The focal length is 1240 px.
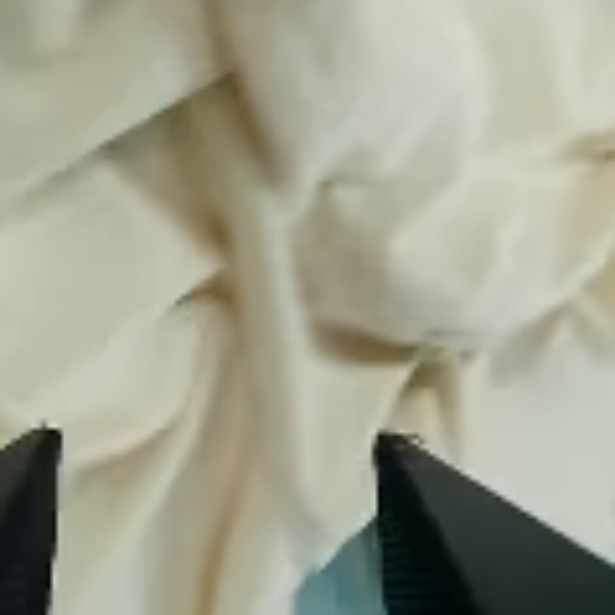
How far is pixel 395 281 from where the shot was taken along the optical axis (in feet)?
1.35

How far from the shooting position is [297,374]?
15.52 inches

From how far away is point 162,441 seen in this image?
0.35 m

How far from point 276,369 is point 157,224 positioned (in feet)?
0.26

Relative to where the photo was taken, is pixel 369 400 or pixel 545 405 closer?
pixel 369 400

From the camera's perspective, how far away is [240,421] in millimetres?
381

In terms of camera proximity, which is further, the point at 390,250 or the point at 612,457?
the point at 612,457

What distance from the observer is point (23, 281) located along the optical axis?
0.967ft

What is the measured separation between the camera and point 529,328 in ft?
1.70

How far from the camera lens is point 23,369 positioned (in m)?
0.30

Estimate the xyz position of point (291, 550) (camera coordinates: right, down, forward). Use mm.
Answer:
(-5, 83, 425)

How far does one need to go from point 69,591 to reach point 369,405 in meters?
0.13

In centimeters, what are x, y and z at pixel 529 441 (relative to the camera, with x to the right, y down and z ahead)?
(9.8, 5.9, 55.6)

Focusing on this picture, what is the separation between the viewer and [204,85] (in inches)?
12.76

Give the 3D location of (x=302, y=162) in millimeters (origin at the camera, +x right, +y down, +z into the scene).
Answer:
(-2, -42, 357)

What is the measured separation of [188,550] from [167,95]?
0.14m

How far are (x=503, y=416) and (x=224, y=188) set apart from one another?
9.08 inches

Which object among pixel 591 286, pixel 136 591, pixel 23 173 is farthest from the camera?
pixel 591 286

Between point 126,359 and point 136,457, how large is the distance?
32 mm

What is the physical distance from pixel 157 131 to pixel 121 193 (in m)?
0.02

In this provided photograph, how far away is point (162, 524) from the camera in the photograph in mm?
366

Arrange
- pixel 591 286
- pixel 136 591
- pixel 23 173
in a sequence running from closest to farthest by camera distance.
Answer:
pixel 23 173, pixel 136 591, pixel 591 286
